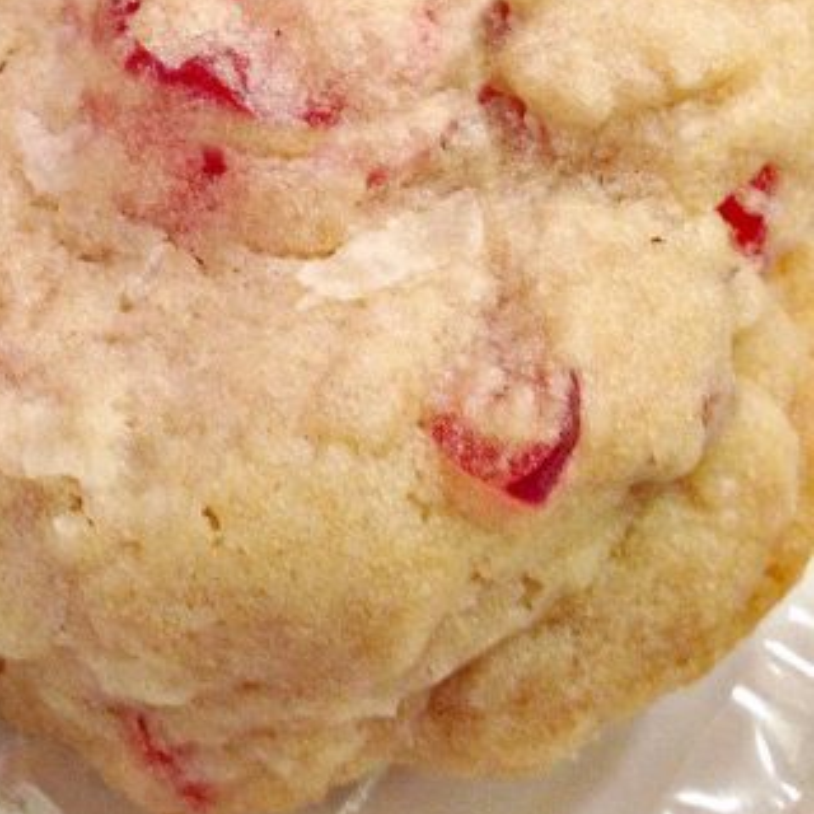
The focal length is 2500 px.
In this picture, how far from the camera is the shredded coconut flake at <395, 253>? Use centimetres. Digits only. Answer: 17.2
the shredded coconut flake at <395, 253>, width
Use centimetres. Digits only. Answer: 0.4
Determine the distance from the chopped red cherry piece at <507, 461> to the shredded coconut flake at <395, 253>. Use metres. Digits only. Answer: 0.017
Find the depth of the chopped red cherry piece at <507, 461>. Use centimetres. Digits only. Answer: 16.5
